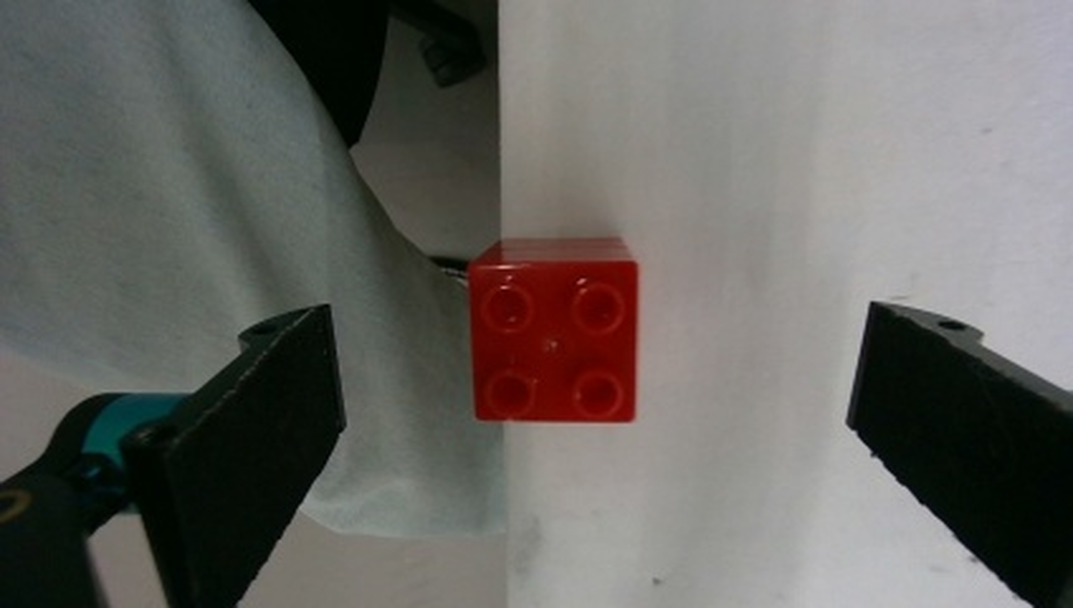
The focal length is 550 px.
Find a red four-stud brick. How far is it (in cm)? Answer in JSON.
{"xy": [552, 333], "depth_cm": 10.2}
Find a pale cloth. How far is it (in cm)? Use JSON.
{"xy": [191, 191], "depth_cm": 21.4}
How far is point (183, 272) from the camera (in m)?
0.217
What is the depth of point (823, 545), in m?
0.153
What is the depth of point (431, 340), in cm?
26.3
